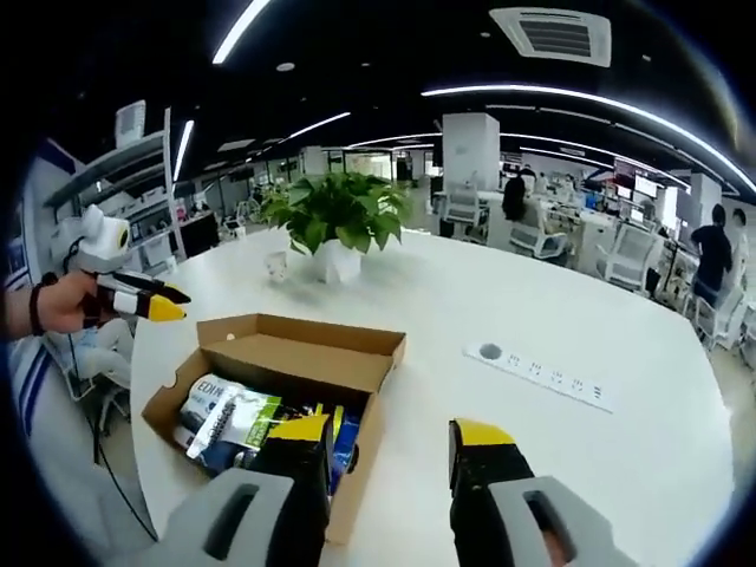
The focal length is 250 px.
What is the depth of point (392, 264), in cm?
78.2
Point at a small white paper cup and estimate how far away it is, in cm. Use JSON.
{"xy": [275, 266], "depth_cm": 67.5}
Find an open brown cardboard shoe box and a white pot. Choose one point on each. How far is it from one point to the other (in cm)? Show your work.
Open brown cardboard shoe box: pixel (278, 366), depth ≈ 27.8 cm
White pot: pixel (339, 264), depth ≈ 64.6 cm
Gap across the image ≈ 18.3 cm
Depth gap = 64.6 - 27.8 = 36.8 cm
Straight-line distance = √(gap across the image² + depth gap²) = √(18.3² + 36.8²) = 41.1 cm
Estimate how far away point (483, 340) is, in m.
0.435
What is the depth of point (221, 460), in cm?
17.0
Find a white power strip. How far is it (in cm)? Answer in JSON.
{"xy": [543, 376], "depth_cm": 34.1}
